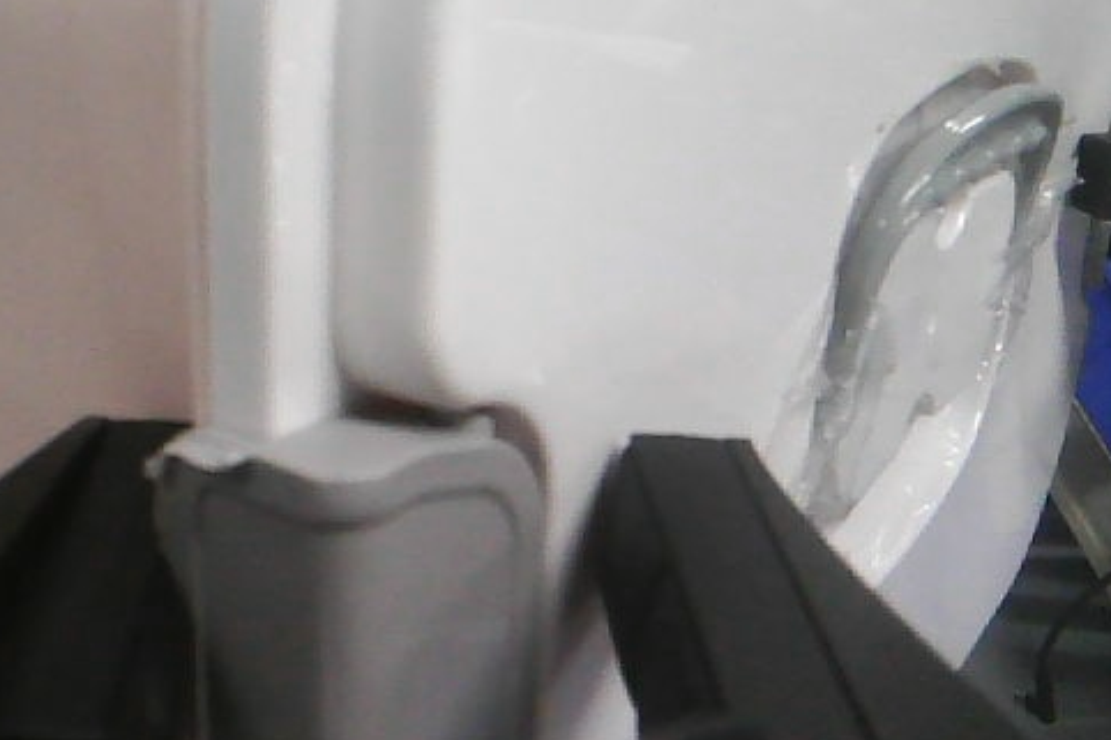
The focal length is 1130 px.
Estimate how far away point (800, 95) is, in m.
0.13
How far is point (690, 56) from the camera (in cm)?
11.0
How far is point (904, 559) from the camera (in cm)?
25.2
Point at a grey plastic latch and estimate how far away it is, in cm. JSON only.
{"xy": [358, 559], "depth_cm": 8.3}
